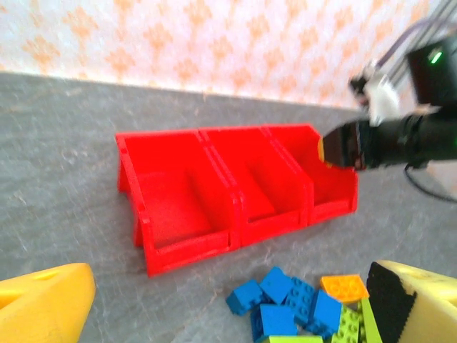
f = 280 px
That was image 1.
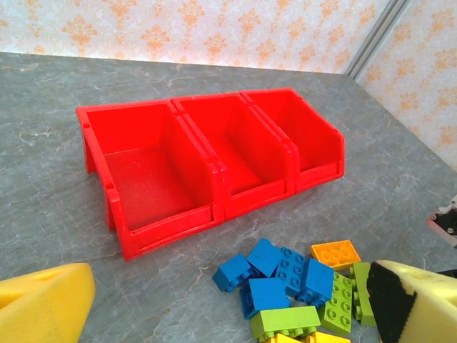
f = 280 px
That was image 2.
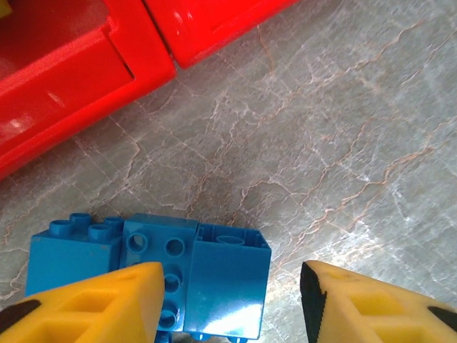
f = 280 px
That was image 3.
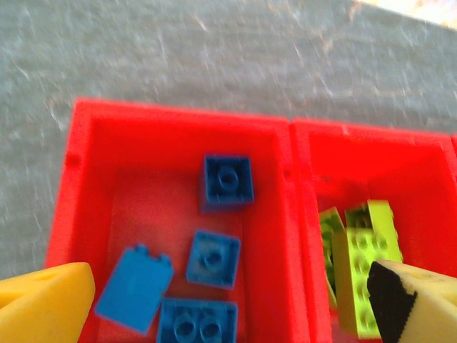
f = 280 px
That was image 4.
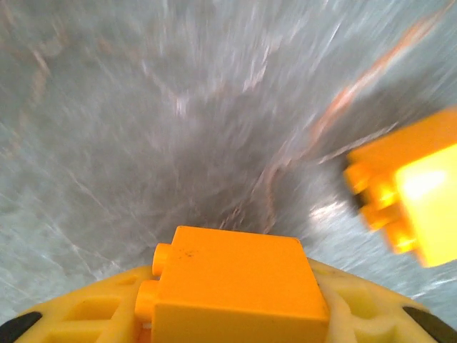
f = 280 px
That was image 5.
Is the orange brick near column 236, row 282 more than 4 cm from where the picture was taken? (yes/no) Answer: yes
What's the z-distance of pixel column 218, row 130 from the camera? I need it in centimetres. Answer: 10.4 cm
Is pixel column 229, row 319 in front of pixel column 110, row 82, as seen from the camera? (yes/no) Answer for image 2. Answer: yes
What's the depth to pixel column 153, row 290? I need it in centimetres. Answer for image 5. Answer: 6.5 cm
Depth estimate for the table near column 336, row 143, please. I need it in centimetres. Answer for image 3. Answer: 14.3 cm
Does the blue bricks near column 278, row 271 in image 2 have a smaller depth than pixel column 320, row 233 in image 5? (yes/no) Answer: no
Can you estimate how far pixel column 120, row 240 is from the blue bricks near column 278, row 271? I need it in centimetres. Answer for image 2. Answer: 18.0 cm
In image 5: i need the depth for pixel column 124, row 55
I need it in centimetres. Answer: 9.9 cm
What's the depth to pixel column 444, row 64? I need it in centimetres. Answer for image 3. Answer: 14.3 cm
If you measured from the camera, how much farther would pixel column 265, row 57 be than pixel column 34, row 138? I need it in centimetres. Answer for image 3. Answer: 3.7 cm
